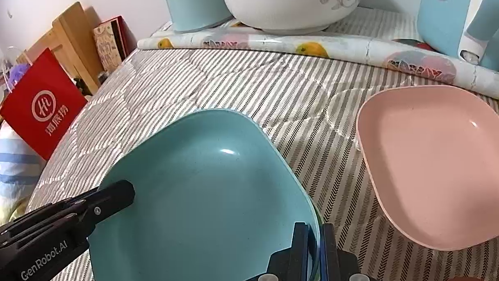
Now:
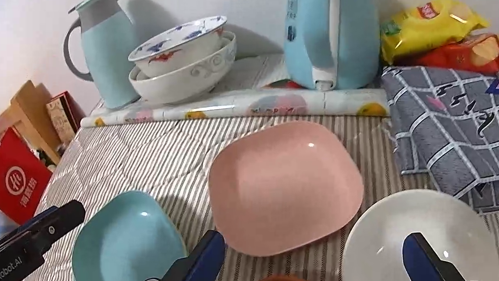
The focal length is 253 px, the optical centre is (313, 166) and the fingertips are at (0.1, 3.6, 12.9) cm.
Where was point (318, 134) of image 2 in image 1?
[482, 109]
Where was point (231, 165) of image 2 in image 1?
[380, 118]
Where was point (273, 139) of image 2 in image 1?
[431, 100]
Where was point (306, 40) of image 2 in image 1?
[483, 2]
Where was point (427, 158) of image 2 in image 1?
out of view
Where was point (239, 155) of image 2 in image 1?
[389, 109]
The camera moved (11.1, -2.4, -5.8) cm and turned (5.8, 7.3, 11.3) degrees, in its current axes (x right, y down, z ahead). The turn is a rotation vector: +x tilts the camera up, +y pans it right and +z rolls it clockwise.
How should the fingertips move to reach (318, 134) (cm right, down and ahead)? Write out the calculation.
Same point in image 1: (482, 109)
Lens distortion: too large to triangulate
Depth by eye ≈ 27.8 cm
Right of the camera = (x - centre x) * depth / focal length = (318 - 313) * 27.8 / 253 = 0.5 cm
Down from the camera = (y - centre y) * depth / focal length = (134 - 166) * 27.8 / 253 = -3.5 cm
From the fingertips = (right, down, depth) - fingertips = (0.5, -3.5, 27.8) - (0.1, 3.6, 12.9) = (0.4, -7.1, 14.9) cm
Would closing now pinch that exact spot? no
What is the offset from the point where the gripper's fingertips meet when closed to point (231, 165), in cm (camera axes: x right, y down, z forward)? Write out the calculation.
Same point in image 1: (380, 118)
Lens distortion: small
Without the rotation = (380, 118) rotated by (-5.8, -7.3, -11.3) degrees = (338, 136)
Shift in x = 338 - 231 = 107 px
Pixels from centre = 338 - 313 = 25 px
Depth = (focal length * move right - pixels from centre * move ahead) / shift = (253 * 11.1 - 25 * (-5.8)) / 107 = (2808.3 - (-145)) / 107 = 2953.3 / 107 = 27.6 cm
Right of the camera ≈ -9.4 cm
Down from the camera ≈ -0.1 cm
From the fingertips = (right, down, depth) - fingertips = (-9.4, -0.1, 27.6) - (0.1, 3.6, 12.9) = (-9.5, -3.7, 14.7) cm
Would closing now pinch that exact spot? no
